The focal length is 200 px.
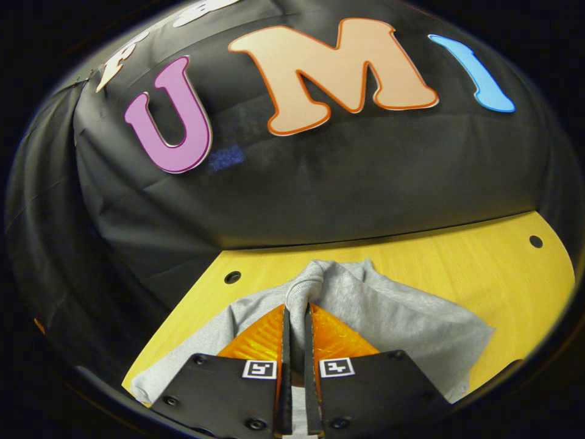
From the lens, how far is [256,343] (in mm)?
79

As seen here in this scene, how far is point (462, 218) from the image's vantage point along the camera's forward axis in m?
0.36

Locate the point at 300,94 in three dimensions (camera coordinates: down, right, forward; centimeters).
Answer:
(-26.9, 1.3, 29.9)

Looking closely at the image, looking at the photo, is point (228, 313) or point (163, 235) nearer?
point (228, 313)

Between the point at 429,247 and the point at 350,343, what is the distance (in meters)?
0.42

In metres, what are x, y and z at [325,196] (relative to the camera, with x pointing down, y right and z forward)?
(-0.058, 0.074, 0.427)

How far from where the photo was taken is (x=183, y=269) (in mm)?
615

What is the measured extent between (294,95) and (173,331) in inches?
26.85

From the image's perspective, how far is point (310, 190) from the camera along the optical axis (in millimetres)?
423

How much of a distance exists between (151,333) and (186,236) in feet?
2.31

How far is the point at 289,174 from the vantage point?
0.41 metres

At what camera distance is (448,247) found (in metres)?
0.35

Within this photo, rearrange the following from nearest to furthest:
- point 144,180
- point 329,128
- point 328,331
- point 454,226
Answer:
point 328,331 < point 329,128 < point 454,226 < point 144,180

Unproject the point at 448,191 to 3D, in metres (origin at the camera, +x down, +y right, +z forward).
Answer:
(-0.077, 0.357, 0.338)

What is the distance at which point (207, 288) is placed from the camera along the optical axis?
508 mm

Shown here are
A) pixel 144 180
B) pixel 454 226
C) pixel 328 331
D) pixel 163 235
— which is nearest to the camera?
pixel 328 331

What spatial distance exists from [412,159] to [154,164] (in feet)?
2.05

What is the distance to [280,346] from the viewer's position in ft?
0.25

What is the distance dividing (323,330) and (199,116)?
0.45 m

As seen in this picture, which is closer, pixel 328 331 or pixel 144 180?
pixel 328 331

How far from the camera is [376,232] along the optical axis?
1.485 ft

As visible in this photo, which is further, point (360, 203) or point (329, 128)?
point (360, 203)

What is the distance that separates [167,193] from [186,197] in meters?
0.07
